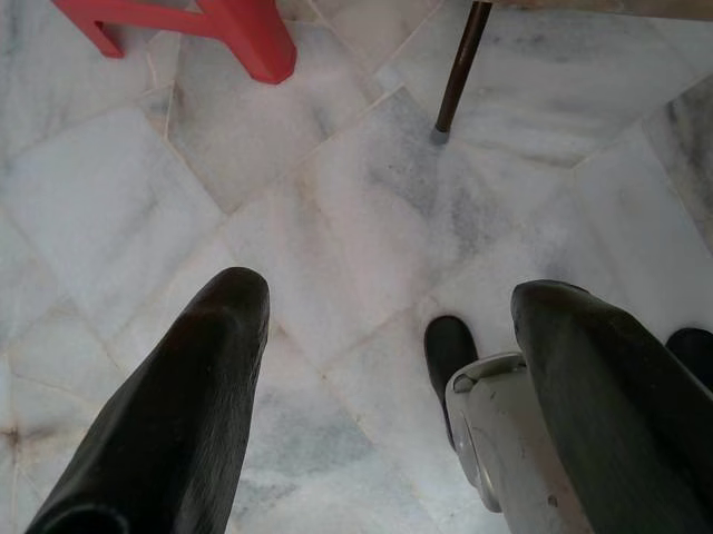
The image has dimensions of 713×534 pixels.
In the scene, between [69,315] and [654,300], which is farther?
[69,315]

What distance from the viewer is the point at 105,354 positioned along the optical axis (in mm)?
705

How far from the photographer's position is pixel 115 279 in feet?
2.32

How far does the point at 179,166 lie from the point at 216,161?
6.0cm

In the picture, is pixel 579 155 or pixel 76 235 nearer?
pixel 579 155

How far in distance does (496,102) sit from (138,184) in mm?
554

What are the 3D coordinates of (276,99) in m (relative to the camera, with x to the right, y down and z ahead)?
(-0.122, -0.250, 0.684)

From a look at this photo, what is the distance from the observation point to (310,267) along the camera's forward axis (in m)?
0.66

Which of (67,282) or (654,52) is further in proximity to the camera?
(67,282)

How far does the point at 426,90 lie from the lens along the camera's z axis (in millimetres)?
655

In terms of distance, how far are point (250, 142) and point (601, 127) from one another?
1.656 ft

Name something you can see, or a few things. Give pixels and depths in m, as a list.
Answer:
- floor (368, 200): 0.658 m

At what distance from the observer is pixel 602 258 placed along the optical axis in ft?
2.02

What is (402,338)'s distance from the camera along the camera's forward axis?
2.099 feet

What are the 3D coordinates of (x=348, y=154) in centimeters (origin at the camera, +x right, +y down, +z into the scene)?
(-1.4, -16.2, 66.6)

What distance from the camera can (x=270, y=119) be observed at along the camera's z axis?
2.245ft

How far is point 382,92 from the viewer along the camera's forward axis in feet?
2.18

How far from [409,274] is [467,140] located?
20.7 cm
